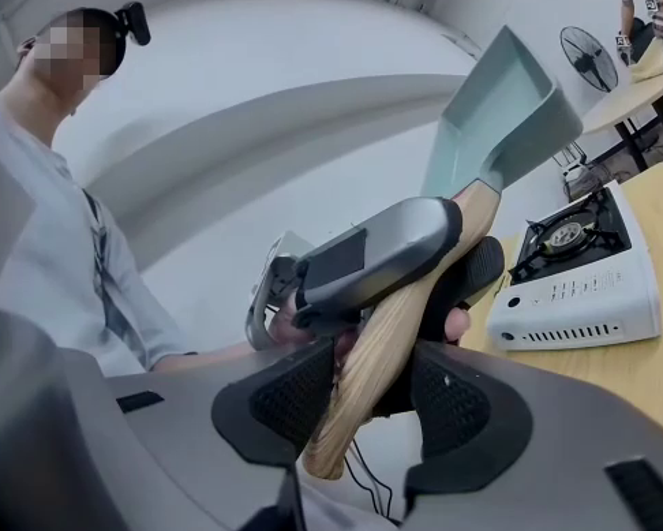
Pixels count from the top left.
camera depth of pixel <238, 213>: 48.2 centimeters
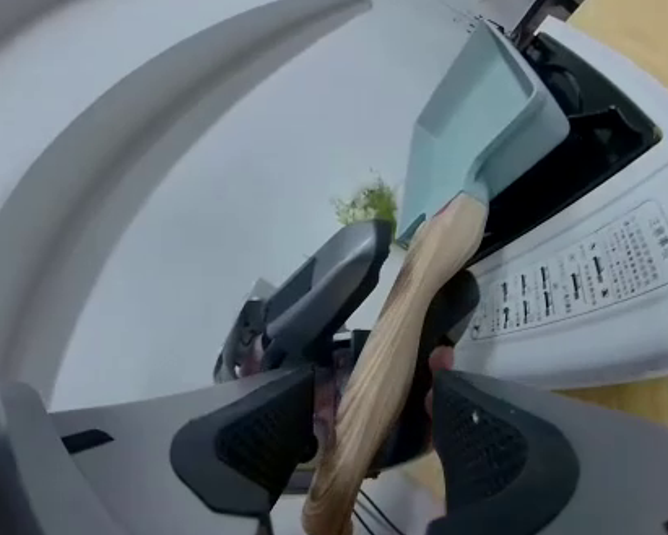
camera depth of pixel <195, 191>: 47.8 centimeters
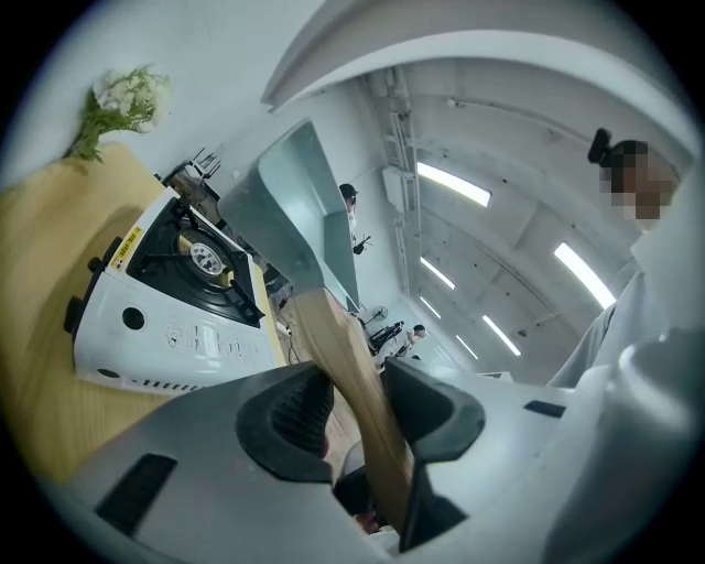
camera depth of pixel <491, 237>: 239.8 centimeters
